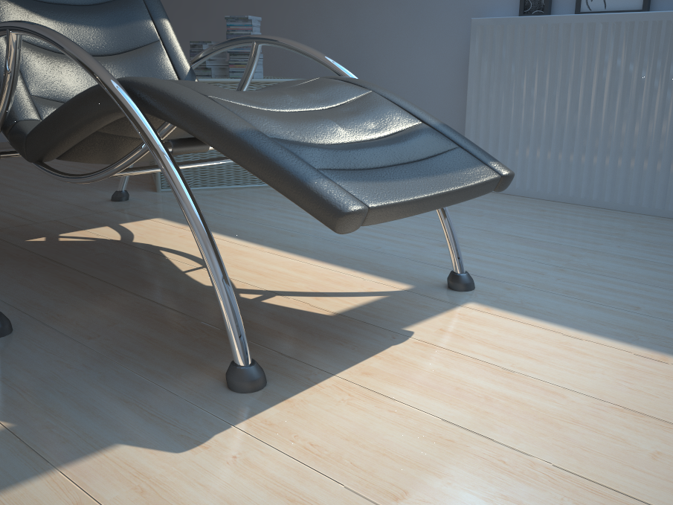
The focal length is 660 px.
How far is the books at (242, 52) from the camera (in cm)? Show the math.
Endpoints: (238, 15), (240, 78)
Real size ≈ 30.9 cm
Size in pixels = √((240 - 238)² + (78 - 15)²) = 63 px
Distance = focal length · real size / size in pixels = 660 · 30.9 / 63 = 323.7 cm
